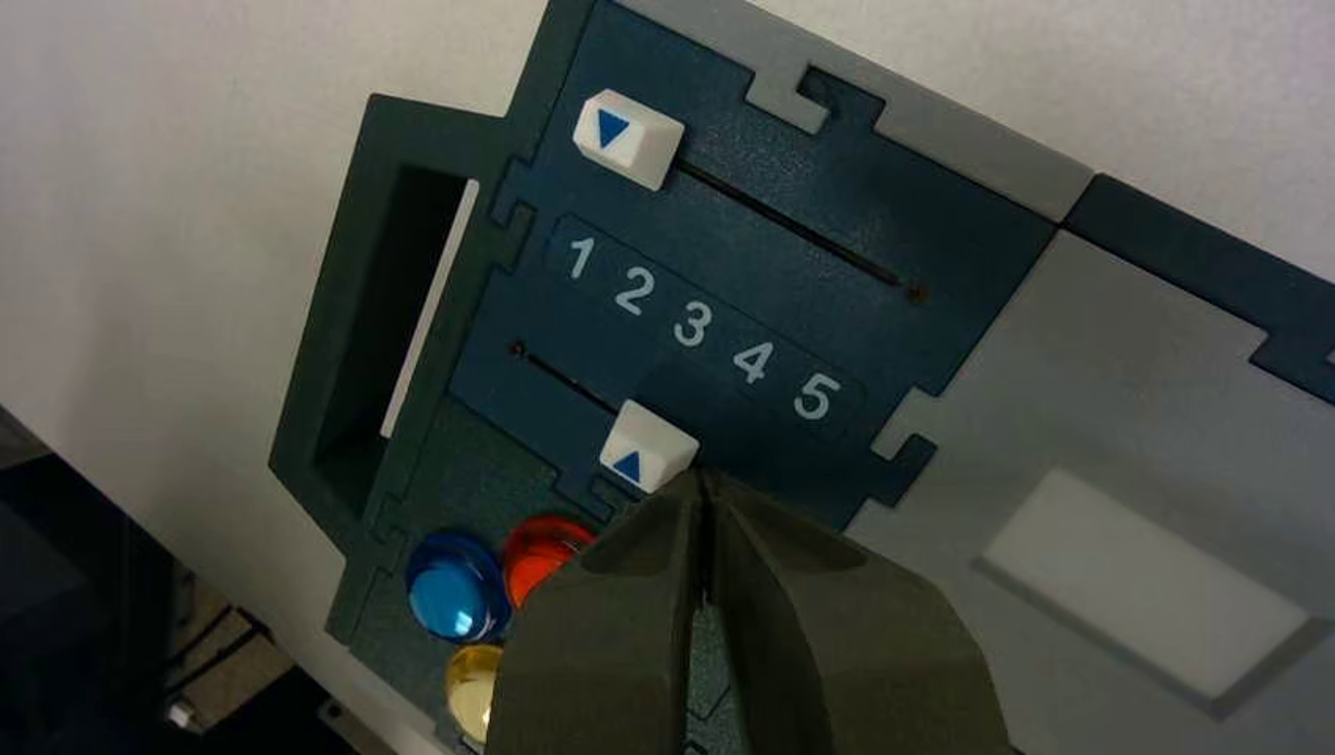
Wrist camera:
Where is the top slider at (627, 140) vertically in the frame compared to the bottom slider at (646, 445), up or down?
A. down
B. up
B.

Suppose the fingers open to 4 centimetres. Is the top slider at (627, 140) narrow enough to slip between them?
A. No
B. Yes
B.

